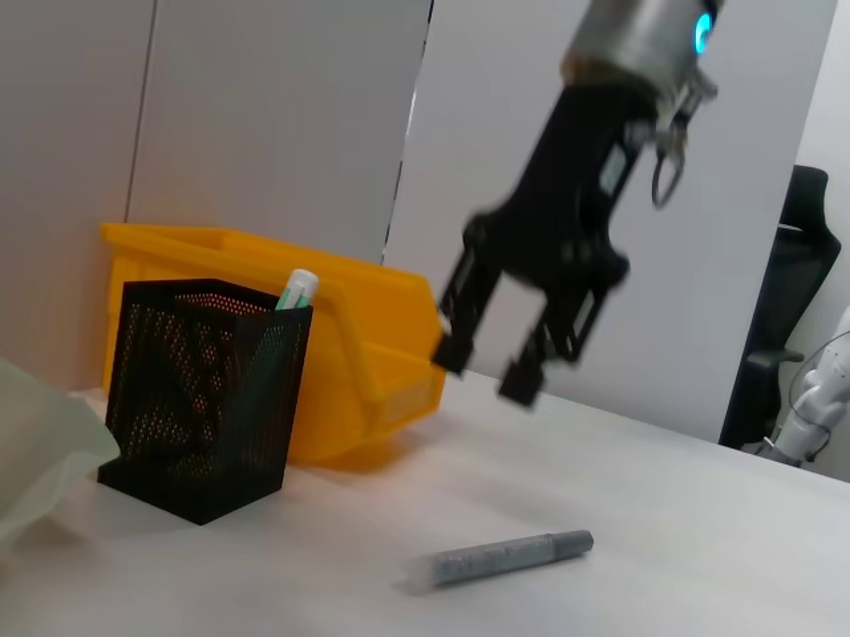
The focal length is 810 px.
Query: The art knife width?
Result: Around 16 millimeters
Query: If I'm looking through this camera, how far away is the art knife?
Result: Around 415 millimeters
